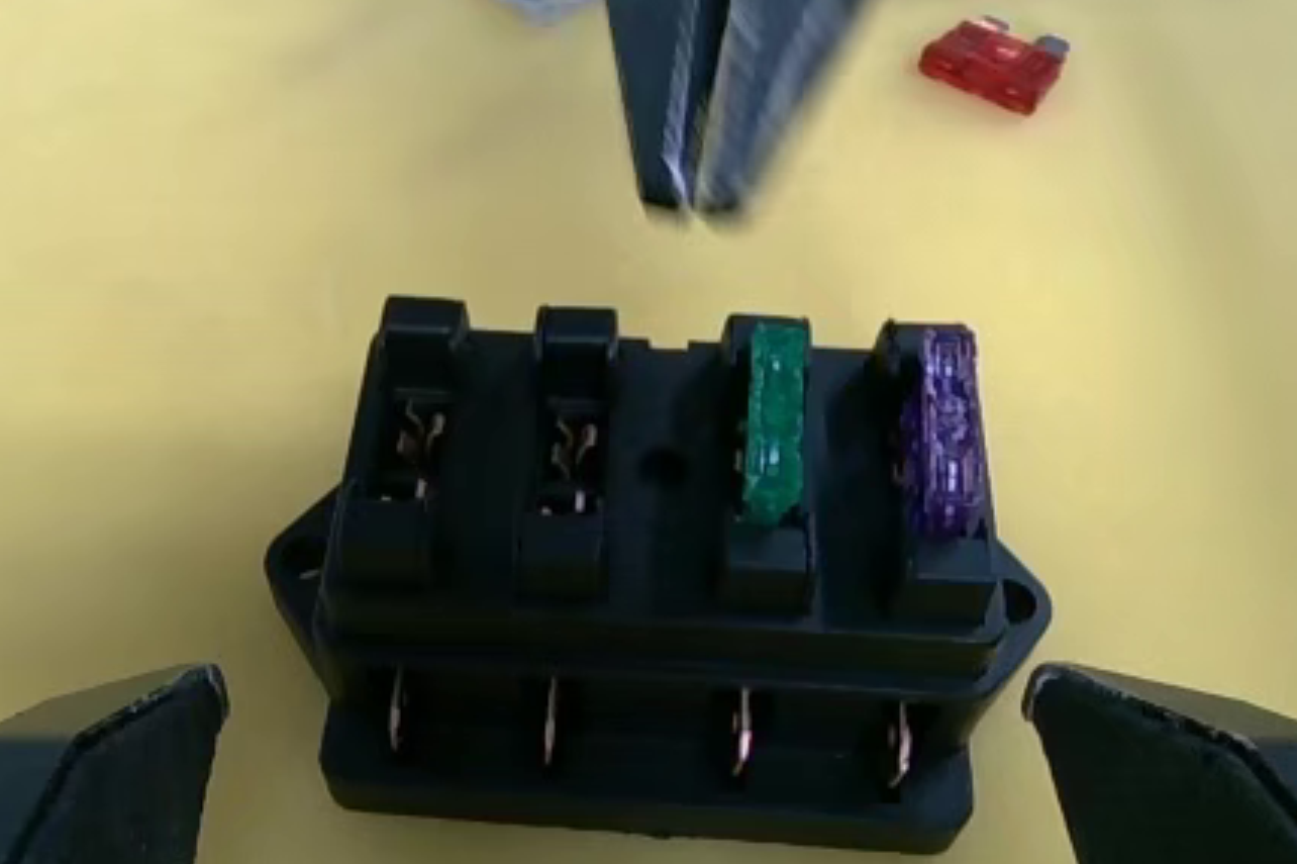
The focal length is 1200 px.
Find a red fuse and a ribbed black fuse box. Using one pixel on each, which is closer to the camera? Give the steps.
Red fuse: pixel (992, 62), depth: about 17.0 cm
Ribbed black fuse box: pixel (653, 577), depth: about 10.4 cm
Depths: 10.4 < 17.0
Closer: ribbed black fuse box
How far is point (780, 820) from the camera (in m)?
0.112
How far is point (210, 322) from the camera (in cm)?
15.3
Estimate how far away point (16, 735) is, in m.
0.076
